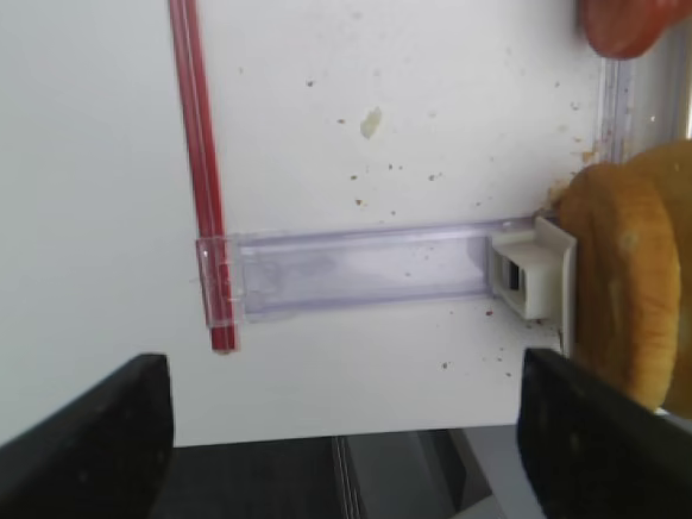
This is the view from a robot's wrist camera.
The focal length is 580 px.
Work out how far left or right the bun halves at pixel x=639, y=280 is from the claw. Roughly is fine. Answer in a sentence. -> Laterally, the bun halves at pixel x=639, y=280 lies away from the gripper tips by 8 cm to the right.
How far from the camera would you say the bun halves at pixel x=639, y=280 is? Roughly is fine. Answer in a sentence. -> Along the camera's viewing axis, the bun halves at pixel x=639, y=280 is 17 cm out.
